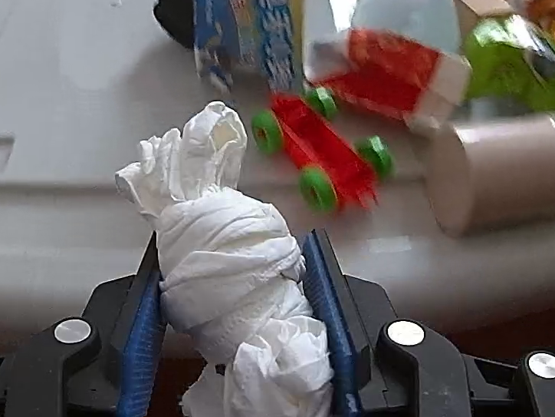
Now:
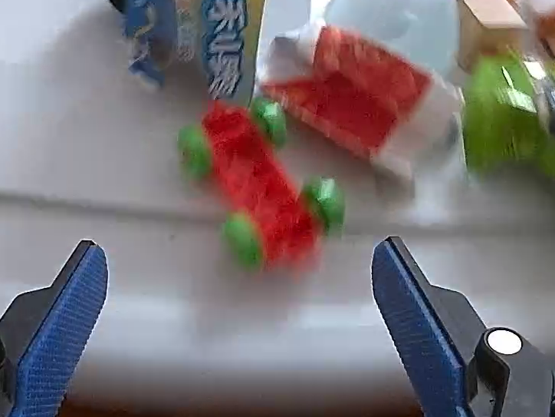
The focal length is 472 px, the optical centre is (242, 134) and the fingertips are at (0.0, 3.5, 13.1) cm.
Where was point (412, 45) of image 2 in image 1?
[423, 34]
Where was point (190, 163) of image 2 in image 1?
[265, 139]
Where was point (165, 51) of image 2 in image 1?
[231, 58]
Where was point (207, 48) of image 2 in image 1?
[264, 52]
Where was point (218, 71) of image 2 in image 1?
[275, 69]
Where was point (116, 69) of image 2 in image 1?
[190, 79]
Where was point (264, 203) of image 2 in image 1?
[330, 157]
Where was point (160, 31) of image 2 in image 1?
[226, 43]
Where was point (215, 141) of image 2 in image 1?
[282, 121]
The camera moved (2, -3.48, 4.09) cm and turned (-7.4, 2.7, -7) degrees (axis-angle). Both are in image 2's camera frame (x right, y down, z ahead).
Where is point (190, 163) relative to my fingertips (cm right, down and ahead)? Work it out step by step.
Match in image 1: (265, 139)
Lens distortion: small
With the camera's turn undone = (265, 139) rotated by (7.4, -2.7, 7) degrees = (246, 79)
Disparity in y = 79 − 163 = -84 px
Pixels from centre = 79 − 134 = -55 px
Depth = (focal length × move down − pixels from centre × move ahead) ÷ disparity = (472 × (-3.48) − (-55) × 4.09) ÷ (-84) = (-1642.56 − (-224.95)) ÷ (-84) = -1417.61 ÷ (-84) = 16.9 cm
Right of the camera = (x − centre x) × depth ÷ focal length = (190 − 242) × 16.9 ÷ 472 = -1.9 cm
Down from the camera = (y − centre y) × depth ÷ focal length = (163 − 134) × 16.9 ÷ 472 = 1.0 cm
From the fingertips = (right, down, depth) − fingertips = (-1.9, 1.0, 16.9) − (0.0, 3.5, 13.1) = (-1.9, -2.5, 3.8) cm
Between the fingers? no
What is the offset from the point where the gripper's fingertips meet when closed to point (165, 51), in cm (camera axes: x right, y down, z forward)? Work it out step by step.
Match in image 1: (231, 58)
Lens distortion: small
With the camera's turn undone = (231, 58) rotated by (7.4, -2.7, 7) degrees = (222, -8)
Disparity in y = -8 − 51 = -59 px
Pixels from centre = -8 − 134 = -142 px
Depth = (focal length × move down − pixels from centre × move ahead) ÷ disparity = (472 × (-3.48) − (-142) × 4.09) ÷ (-59) = (-1642.56 − (-580.78)) ÷ (-59) = -1061.78 ÷ (-59) = 18.0 cm
Right of the camera = (x − centre x) × depth ÷ focal length = (165 − 242) × 18.0 ÷ 472 = -2.9 cm
Down from the camera = (y − centre y) × depth ÷ focal length = (51 − 134) × 18.0 ÷ 472 = -3.2 cm
From the fingertips = (right, down, depth) − fingertips = (-2.9, -3.2, 18.0) − (0.0, 3.5, 13.1) = (-2.9, -6.7, 4.9) cm
Between the fingers? no
